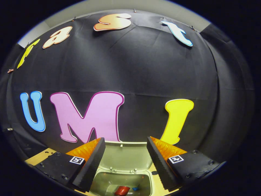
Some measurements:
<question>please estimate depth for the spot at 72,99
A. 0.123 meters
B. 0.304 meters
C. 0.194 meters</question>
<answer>B</answer>
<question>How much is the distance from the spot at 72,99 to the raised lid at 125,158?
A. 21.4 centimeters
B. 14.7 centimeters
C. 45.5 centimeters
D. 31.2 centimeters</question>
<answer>D</answer>
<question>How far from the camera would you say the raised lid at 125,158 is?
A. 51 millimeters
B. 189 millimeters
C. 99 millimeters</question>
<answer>B</answer>
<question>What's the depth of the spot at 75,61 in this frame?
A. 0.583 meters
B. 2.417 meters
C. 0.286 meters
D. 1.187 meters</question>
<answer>C</answer>
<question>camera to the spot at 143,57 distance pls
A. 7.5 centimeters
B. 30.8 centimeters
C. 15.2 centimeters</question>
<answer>B</answer>
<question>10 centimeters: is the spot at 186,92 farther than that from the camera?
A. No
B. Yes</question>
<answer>B</answer>
